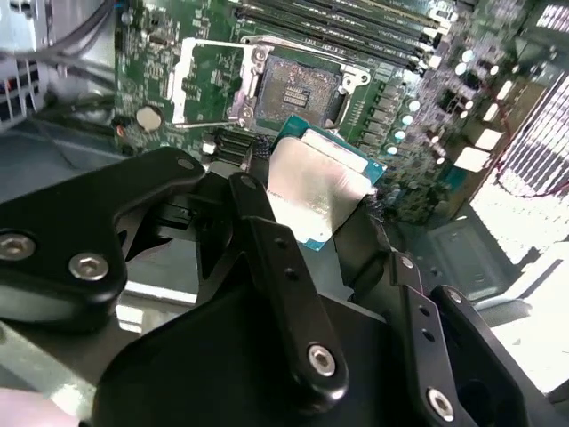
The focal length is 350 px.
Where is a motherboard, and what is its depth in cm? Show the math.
Location: (392, 75)
Edge pixels: (116, 111), (487, 111)
Span in pixels = 487 - 116 = 371 px
True span ≈ 30.2 cm
Depth = focal length · true span / span in pixels = 350 · 30.2 / 371 = 28.5 cm
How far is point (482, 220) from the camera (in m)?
0.276
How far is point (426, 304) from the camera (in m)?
0.095
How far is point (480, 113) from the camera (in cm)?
28.1
